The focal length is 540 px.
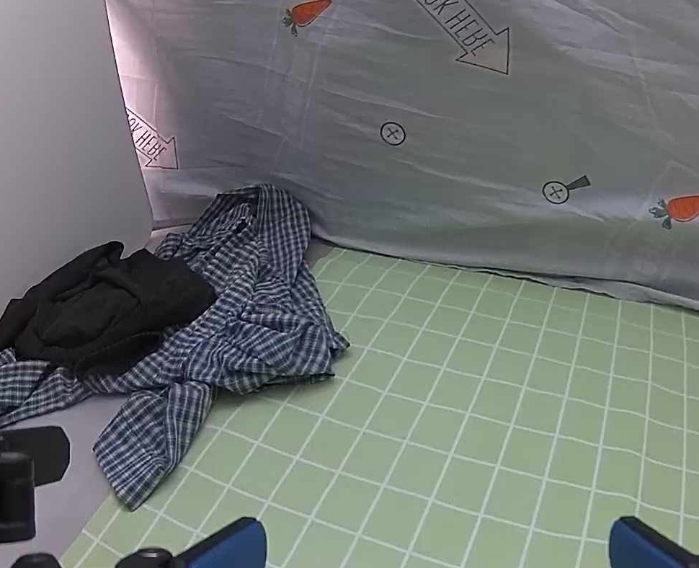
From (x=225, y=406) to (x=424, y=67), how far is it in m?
0.40

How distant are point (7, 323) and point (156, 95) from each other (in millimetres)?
400

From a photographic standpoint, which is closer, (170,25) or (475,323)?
(475,323)

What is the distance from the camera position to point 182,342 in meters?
0.53

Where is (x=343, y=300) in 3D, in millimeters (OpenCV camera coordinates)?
(-7, 18, 608)

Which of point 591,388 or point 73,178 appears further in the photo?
point 73,178

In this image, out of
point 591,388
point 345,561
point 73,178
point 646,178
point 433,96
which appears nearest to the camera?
point 345,561

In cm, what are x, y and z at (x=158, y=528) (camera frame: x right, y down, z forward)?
(-15.8, 18.2, 37.4)

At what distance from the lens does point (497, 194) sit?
0.59 m

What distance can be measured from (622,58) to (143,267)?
591 mm

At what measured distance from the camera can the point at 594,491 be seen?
1.172 ft

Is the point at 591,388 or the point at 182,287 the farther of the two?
the point at 182,287

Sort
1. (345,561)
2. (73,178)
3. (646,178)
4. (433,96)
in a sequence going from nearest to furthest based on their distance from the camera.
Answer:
(345,561)
(646,178)
(433,96)
(73,178)

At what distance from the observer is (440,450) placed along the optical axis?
1.353 feet

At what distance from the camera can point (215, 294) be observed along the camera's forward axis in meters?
0.57

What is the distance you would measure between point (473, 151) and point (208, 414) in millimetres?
389

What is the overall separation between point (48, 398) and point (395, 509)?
0.39m

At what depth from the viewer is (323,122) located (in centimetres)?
65.4

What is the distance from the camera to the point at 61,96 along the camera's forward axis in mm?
620

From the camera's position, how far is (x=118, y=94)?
0.72 m

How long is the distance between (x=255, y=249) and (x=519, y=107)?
1.072 ft

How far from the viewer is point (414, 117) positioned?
0.59m

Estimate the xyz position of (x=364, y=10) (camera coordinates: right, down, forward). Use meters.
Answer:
(0.004, -0.311, 0.553)
